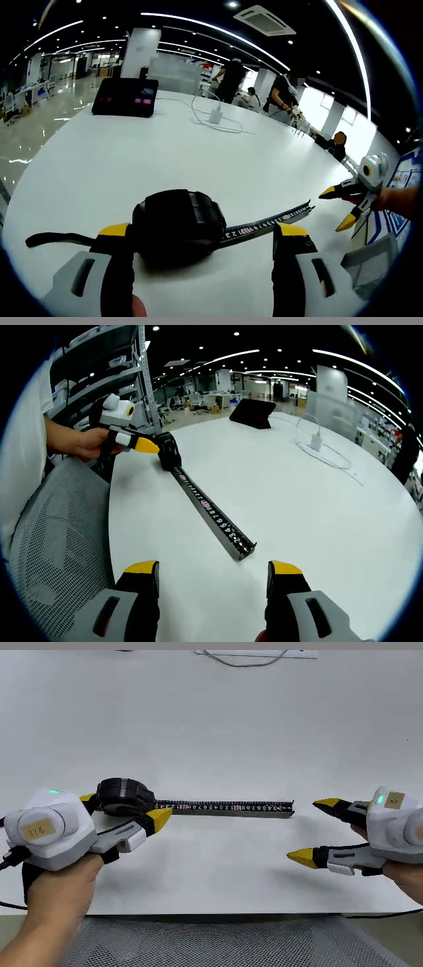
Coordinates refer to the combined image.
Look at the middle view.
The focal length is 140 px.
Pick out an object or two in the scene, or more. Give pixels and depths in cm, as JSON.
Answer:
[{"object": "white table", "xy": [317, 516], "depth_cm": 18.4}]

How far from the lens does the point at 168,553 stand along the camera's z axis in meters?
0.168

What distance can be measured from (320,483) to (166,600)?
342mm

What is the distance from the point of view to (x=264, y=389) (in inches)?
174.29

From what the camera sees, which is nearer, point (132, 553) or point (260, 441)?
point (132, 553)

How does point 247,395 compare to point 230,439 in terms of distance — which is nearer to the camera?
point 230,439

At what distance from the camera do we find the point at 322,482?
0.243 metres

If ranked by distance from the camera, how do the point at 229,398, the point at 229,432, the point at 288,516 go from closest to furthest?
the point at 288,516 → the point at 229,432 → the point at 229,398

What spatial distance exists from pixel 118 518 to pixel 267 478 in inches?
11.88

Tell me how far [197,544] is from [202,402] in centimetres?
495.4

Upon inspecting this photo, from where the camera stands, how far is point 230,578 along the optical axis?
140mm

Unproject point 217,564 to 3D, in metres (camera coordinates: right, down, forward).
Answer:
(0.005, 0.088, 0.155)

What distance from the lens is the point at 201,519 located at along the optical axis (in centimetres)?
20.9

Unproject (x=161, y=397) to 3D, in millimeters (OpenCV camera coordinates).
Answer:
(-2144, -3893, 4453)

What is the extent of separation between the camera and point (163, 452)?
1.006 feet

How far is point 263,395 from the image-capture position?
4.545 m

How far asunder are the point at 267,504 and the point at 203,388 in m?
6.549

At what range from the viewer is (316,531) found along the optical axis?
0.544ft
